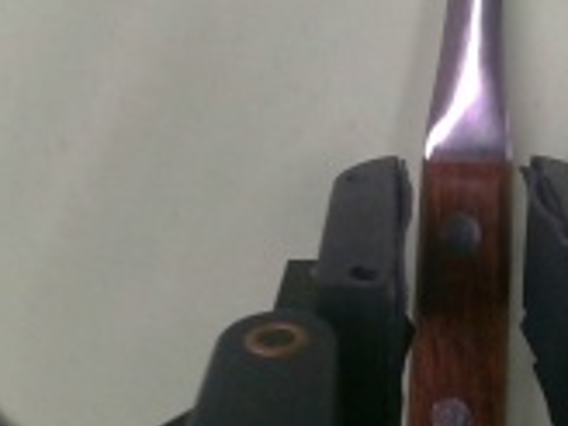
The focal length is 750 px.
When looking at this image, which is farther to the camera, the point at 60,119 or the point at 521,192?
the point at 60,119

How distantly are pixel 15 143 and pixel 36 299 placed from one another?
29 mm

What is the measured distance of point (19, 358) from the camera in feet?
0.487

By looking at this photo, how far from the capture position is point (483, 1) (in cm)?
11.5

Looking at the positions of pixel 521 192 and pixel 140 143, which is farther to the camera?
pixel 140 143

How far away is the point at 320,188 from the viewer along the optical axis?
0.127m

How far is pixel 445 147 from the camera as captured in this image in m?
0.098

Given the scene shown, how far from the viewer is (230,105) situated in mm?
132

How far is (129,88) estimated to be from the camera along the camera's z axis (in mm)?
139

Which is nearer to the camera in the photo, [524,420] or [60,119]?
[524,420]

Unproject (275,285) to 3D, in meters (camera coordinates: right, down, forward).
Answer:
(-0.001, 0.012, 0.131)

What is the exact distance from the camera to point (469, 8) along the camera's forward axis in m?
0.116

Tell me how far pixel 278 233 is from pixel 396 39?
3.8cm

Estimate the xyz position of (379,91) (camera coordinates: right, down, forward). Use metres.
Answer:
(0.016, -0.020, 0.123)

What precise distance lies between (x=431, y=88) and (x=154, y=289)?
2.37 inches

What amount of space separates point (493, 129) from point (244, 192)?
0.048m

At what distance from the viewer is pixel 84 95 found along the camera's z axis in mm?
142

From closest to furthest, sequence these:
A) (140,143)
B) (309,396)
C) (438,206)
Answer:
(309,396) < (438,206) < (140,143)

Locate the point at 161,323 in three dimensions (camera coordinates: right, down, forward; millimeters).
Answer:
(-21, 19, 138)

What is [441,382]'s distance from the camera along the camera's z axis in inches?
3.78

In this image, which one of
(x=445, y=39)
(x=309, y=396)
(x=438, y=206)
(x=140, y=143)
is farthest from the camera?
(x=140, y=143)

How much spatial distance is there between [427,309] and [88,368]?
0.241ft
